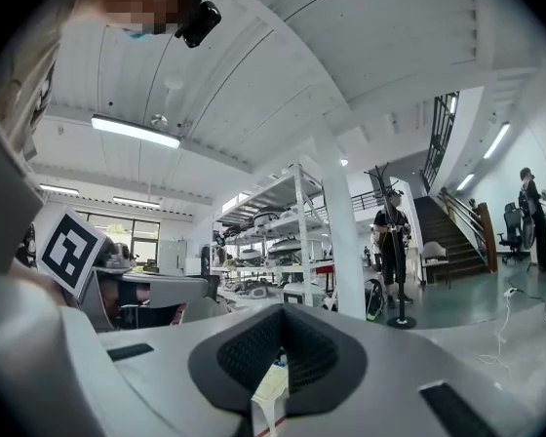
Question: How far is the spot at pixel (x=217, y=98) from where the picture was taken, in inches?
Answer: 52.4

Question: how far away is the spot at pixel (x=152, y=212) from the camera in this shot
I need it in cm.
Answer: 394.1

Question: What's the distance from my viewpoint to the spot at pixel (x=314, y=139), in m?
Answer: 1.645

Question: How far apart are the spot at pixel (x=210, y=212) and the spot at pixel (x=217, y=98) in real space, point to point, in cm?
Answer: 303.9

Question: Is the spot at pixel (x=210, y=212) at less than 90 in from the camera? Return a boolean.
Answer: false

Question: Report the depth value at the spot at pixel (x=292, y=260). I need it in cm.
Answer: 130.4

